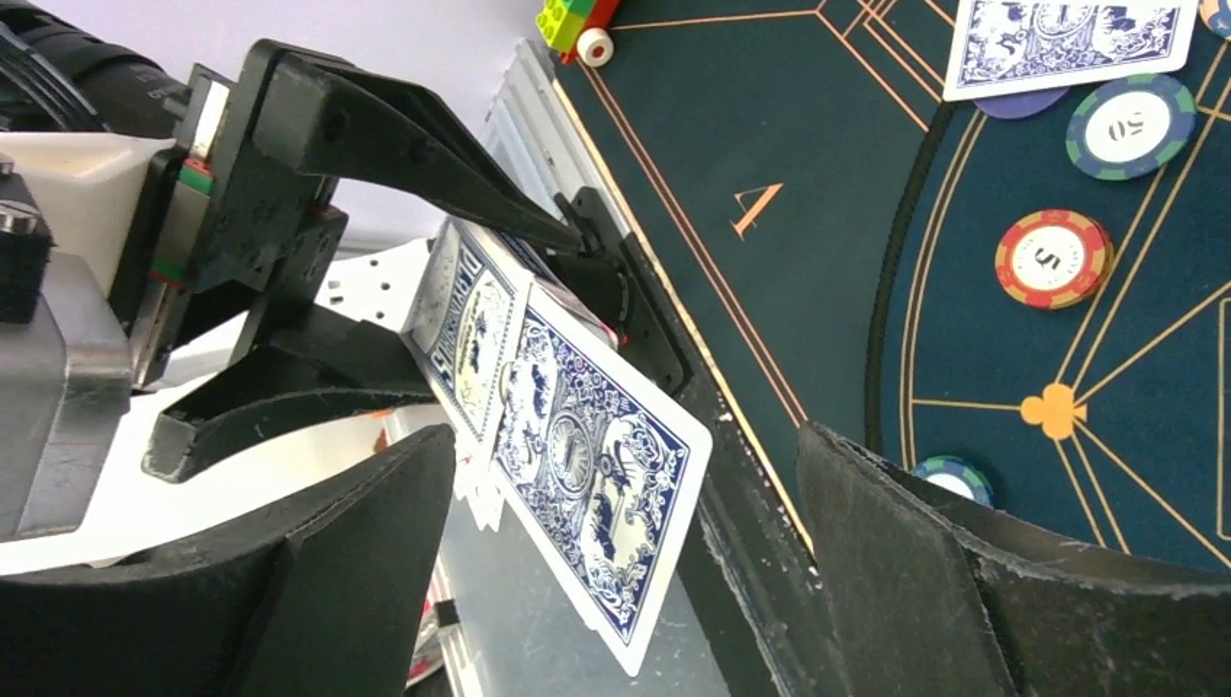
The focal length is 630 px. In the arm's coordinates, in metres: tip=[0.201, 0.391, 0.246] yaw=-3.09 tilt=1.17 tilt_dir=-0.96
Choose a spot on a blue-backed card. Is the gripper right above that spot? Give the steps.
Blue-backed card: at (1037, 44)
Spot straight below the gripper: (619, 468)
Gap right in the picture ≈ 0.029 m
Gap up in the picture ≈ 0.171 m
Picture right, in the arm's axes = (cos(yaw), sin(yaw)) = (cos(-3.09), sin(-3.09)) = (-0.999, -0.052)
Picture up, in the arm's axes = (-sin(yaw), cos(yaw)) = (0.052, -0.999)
Move = gap right × picture right + gap up × picture up = 0.029 × (-0.999, -0.052) + 0.171 × (0.052, -0.999) = (-0.020, -0.172) m
Target = tip + move = (0.201, 0.391) + (-0.020, -0.172) = (0.181, 0.219) m
Distance to move = √((-0.020)² + (-0.172)²) = 0.173 m
Lined up (within 0.02 m)? 0.173 ≥ 0.02, so no
